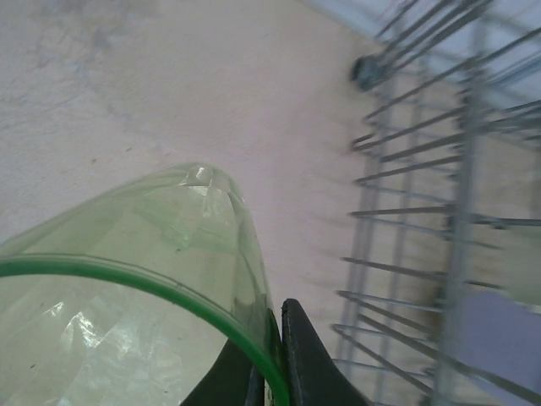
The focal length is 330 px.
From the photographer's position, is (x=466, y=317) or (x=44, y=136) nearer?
(x=44, y=136)

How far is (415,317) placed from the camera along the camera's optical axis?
33.9 centimetres

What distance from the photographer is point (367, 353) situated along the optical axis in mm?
319

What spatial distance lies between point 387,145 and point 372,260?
121mm

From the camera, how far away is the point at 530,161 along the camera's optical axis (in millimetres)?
401

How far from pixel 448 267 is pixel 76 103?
1.303ft

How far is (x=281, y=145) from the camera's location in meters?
0.320

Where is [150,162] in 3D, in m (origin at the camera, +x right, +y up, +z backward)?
(-0.101, 0.033, -0.286)

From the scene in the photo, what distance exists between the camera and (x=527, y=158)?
1.312 ft

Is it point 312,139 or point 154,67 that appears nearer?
point 154,67

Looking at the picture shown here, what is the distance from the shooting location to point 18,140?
261mm

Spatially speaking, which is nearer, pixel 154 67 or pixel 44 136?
pixel 44 136

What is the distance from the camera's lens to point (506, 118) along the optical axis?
1.303ft

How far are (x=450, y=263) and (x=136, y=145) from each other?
13.48 inches

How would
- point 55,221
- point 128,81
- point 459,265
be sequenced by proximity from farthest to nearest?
point 459,265 → point 128,81 → point 55,221

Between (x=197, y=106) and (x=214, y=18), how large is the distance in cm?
9.0

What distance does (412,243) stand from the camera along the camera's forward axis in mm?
343

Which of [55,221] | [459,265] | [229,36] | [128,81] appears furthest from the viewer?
[459,265]

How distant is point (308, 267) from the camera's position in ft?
1.036

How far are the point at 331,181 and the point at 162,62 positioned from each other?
0.194 meters

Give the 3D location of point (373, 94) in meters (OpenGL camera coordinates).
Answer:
(0.113, 0.114, -0.350)

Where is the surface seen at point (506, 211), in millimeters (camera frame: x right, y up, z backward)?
(282, -13, -384)

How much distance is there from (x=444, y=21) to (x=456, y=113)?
3.94 inches
